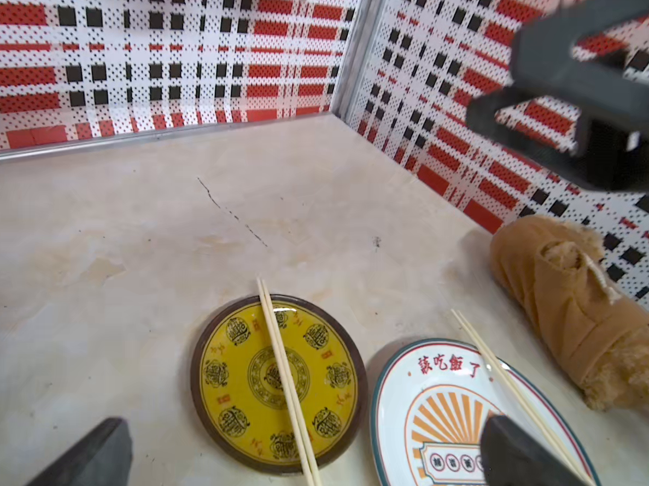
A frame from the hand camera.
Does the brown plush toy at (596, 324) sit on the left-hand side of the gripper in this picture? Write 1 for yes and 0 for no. 0
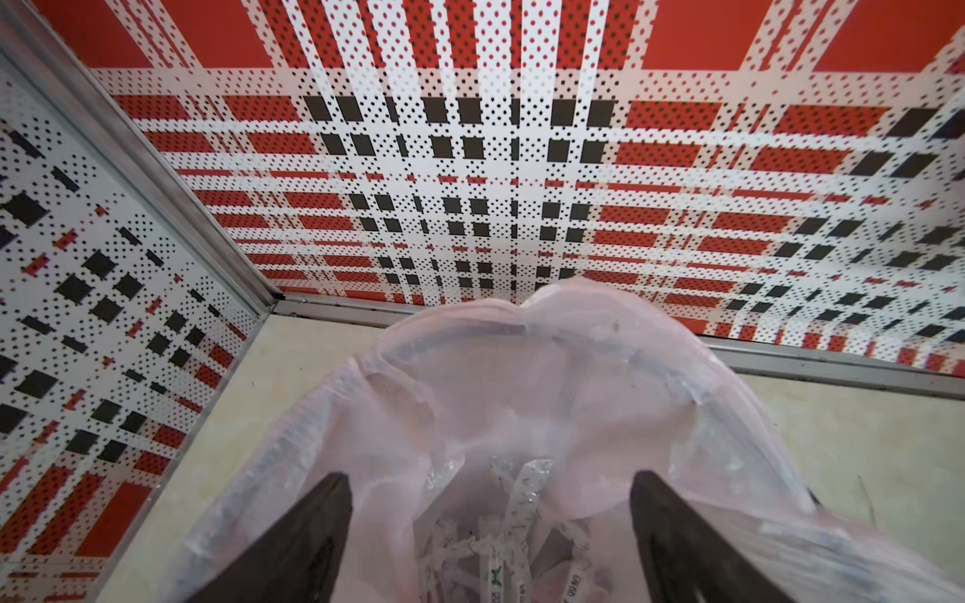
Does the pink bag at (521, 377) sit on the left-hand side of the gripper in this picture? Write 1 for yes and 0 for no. 0
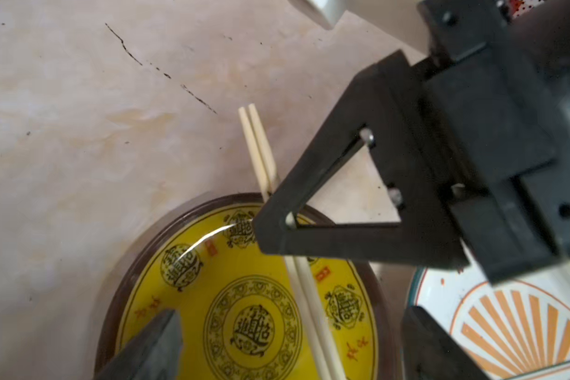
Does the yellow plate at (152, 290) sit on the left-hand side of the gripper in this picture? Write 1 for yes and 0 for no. 1
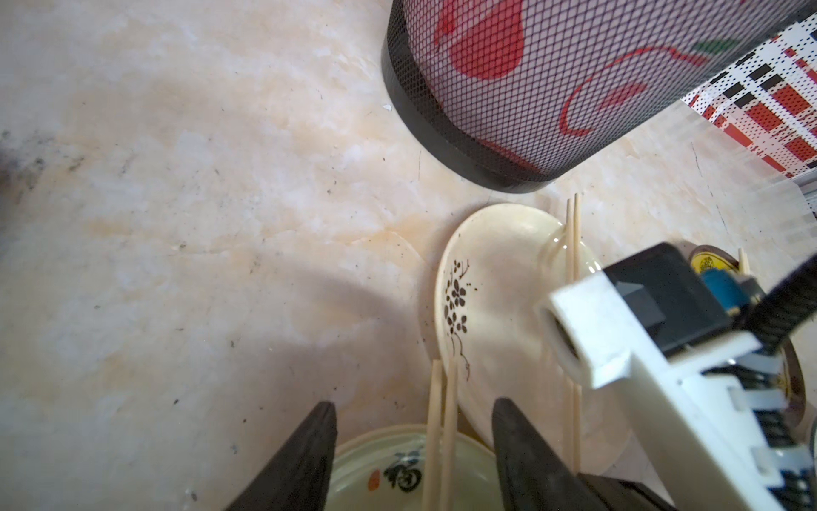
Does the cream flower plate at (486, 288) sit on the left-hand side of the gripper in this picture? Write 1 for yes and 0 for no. 0
